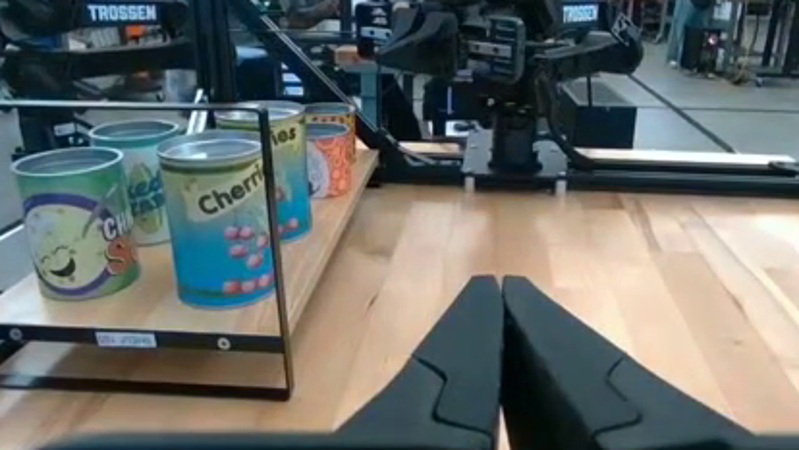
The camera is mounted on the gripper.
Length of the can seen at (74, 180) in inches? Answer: 3.9
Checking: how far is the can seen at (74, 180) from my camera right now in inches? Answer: 15.0
